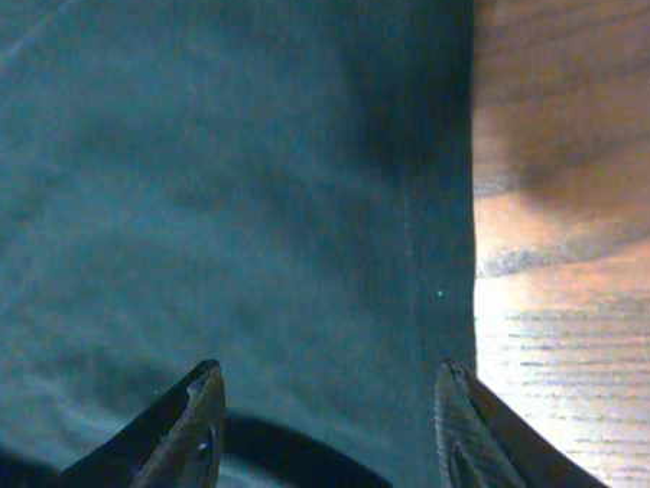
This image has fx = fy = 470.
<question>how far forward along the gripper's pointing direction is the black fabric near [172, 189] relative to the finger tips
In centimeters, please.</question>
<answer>8.9 cm more.</answer>
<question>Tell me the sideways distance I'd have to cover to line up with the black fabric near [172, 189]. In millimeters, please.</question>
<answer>Best guess: 58 mm left.</answer>
